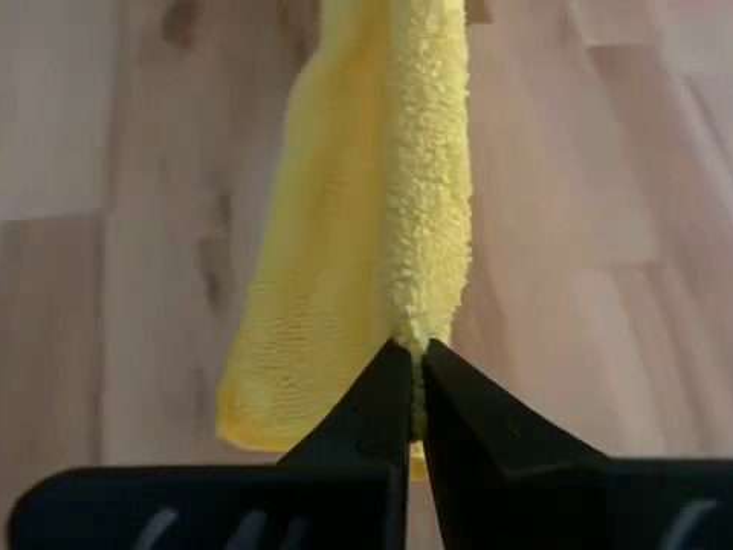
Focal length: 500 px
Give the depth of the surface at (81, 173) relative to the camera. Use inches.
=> 7.7 in
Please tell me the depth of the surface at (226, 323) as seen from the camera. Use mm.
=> 176 mm
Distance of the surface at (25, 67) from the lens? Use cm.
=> 21.3 cm
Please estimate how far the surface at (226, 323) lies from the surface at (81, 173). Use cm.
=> 8.6 cm
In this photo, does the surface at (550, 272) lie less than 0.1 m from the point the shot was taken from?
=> Nope
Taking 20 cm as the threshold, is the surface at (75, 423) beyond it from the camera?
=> Nope
